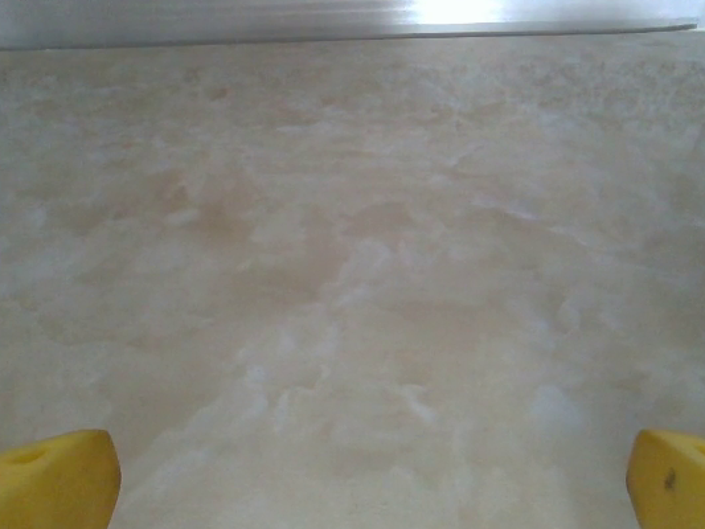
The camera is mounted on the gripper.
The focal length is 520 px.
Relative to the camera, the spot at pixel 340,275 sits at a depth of 24.2 cm.
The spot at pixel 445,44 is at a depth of 40.5 cm.
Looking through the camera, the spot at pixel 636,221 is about 25.4 cm away.
